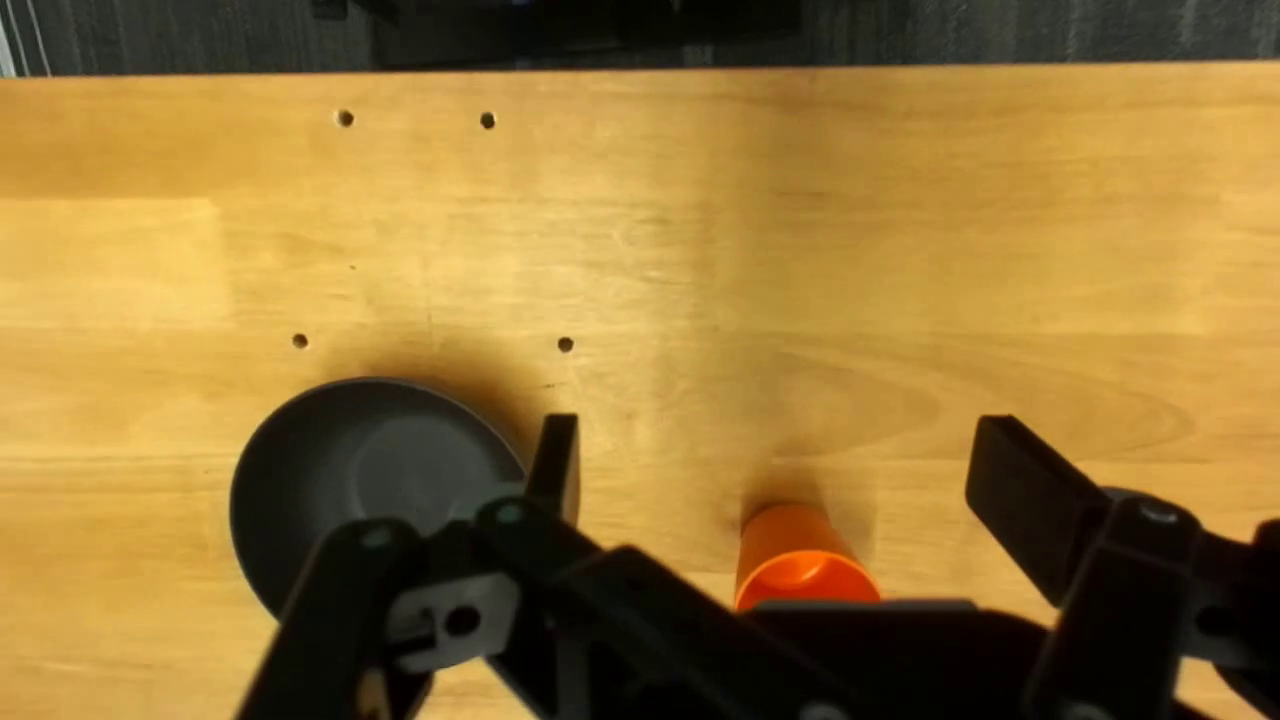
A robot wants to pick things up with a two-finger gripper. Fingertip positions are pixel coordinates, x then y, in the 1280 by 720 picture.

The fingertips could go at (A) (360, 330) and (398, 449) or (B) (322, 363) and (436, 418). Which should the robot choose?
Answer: A

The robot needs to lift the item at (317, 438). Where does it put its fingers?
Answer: [[325, 359], [377, 455]]

